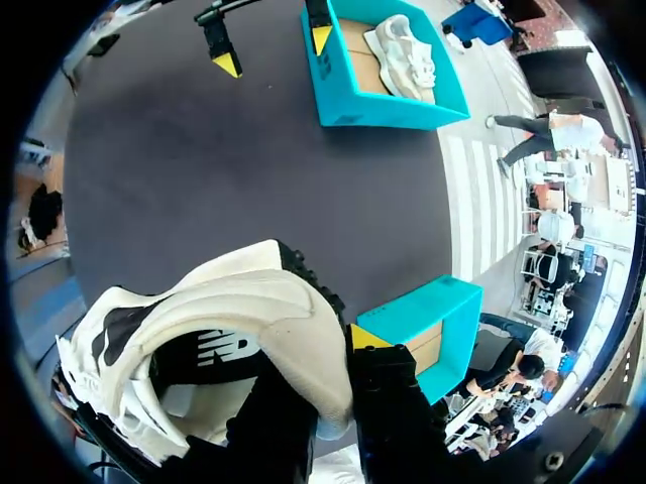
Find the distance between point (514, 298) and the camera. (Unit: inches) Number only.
112
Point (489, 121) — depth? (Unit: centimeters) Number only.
177
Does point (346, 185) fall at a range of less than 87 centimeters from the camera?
Yes.
